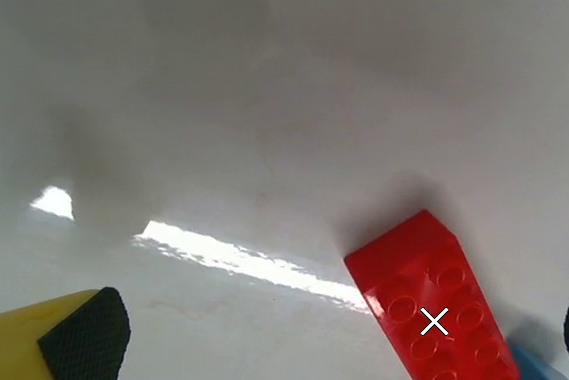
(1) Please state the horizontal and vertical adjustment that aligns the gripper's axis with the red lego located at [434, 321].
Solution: Move the gripper 2.8 cm right and 3.6 cm down.
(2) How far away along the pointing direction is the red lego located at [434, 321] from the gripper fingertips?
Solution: I'd say 3.0 cm.
